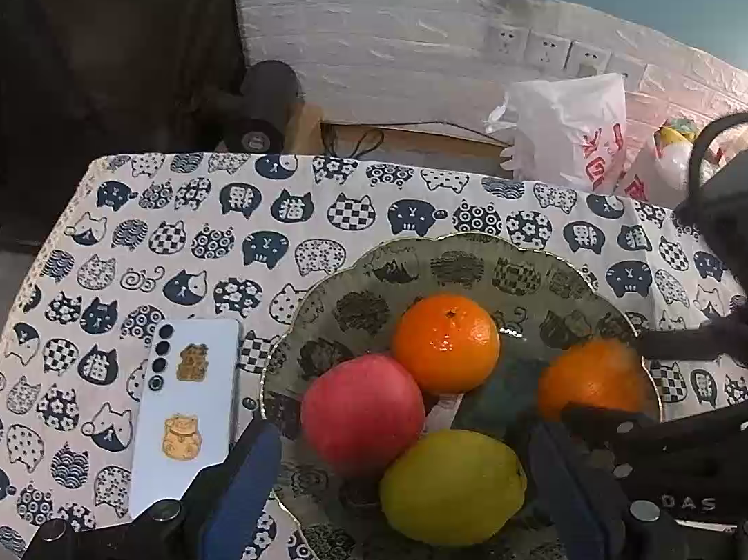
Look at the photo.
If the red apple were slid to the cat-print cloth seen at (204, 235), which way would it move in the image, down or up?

up

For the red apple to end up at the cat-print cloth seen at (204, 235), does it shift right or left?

left

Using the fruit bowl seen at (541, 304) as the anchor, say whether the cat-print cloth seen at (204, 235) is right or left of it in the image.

left

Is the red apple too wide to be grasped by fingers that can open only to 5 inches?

no

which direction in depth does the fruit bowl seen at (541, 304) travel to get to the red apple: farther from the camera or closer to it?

closer

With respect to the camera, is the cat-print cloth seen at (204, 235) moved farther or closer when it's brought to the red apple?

closer

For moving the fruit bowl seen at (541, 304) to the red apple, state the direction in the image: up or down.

down

